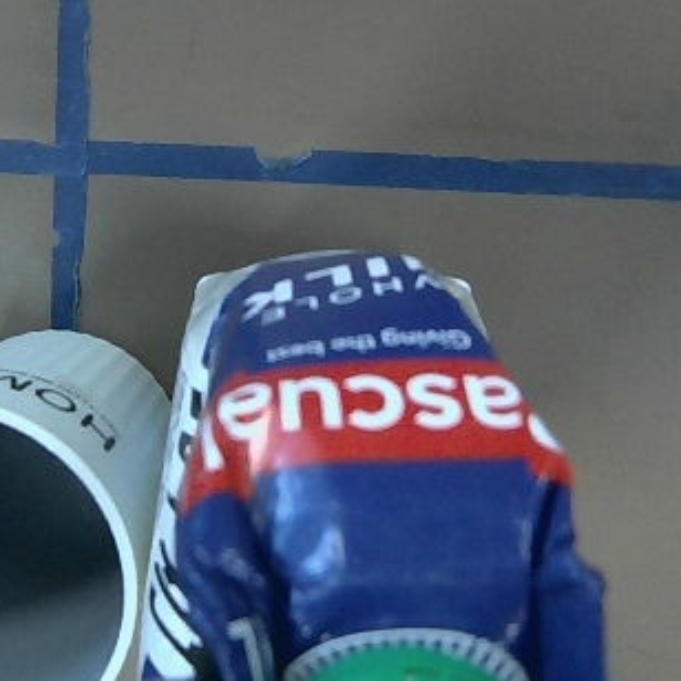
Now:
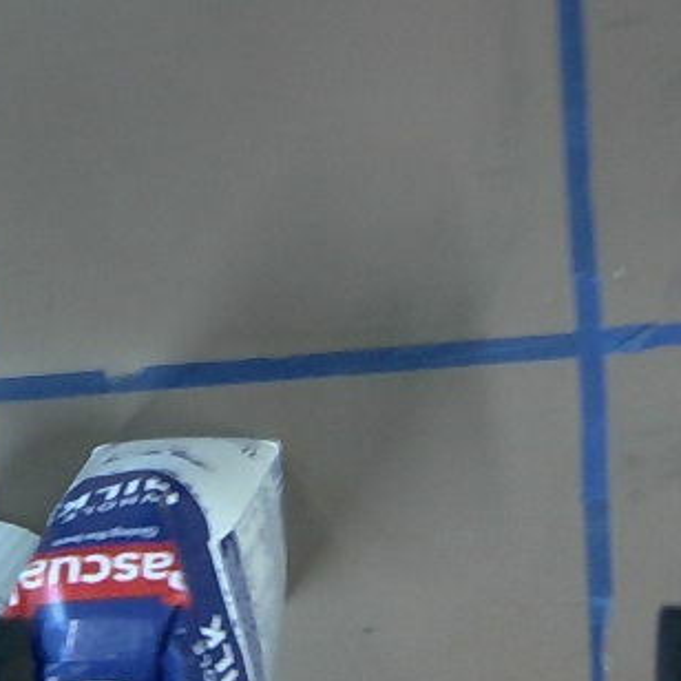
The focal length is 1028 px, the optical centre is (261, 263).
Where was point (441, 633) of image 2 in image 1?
[656, 561]
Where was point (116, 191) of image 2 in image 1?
out of view
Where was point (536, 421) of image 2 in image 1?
out of view
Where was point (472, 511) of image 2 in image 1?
out of view
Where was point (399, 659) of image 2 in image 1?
hidden
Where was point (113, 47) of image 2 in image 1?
out of view
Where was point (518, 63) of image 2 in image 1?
out of view
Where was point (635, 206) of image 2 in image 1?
out of view
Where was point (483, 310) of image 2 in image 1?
out of view
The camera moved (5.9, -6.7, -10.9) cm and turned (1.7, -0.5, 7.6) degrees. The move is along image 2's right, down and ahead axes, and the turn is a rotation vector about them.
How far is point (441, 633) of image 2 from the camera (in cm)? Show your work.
In image 1: (656, 561)
Lens distortion: small
Corrected for the turn = (656, 561) rotated by (-1.7, 0.5, -7.6) degrees = (708, 539)
Shift in x = 708 - 441 = 267 px
Pixels from centre = 708 - 261 = 447 px
Depth = (focal length * move right - pixels from centre * move ahead) / shift = (1028 * 5.9 - 447 * (-10.9)) / 267 = (6065.2 - (-4872.3)) / 267 = 10937.5 / 267 = 41.0 cm
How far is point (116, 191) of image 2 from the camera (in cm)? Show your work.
In image 1: out of view, so can't triangulate
Depth ~ 40.4 cm
